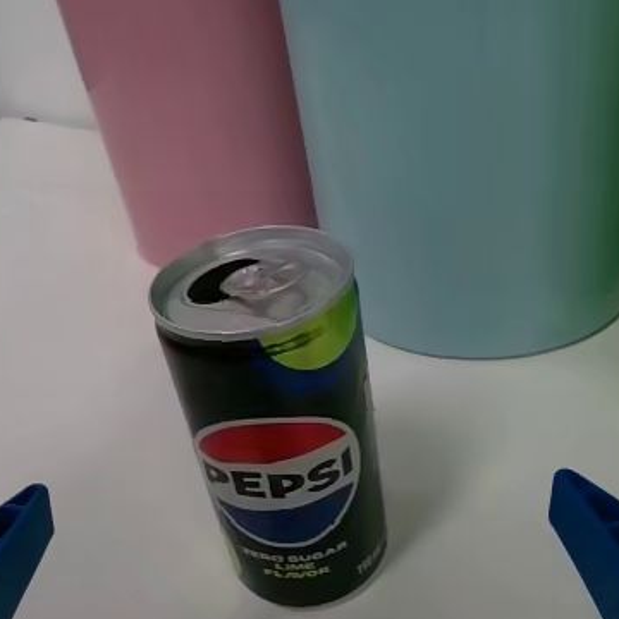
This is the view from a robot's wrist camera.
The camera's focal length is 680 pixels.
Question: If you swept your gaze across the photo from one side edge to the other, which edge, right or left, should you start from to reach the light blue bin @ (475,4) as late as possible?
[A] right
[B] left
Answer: B

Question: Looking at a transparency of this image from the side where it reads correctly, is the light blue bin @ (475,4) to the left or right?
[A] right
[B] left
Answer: A

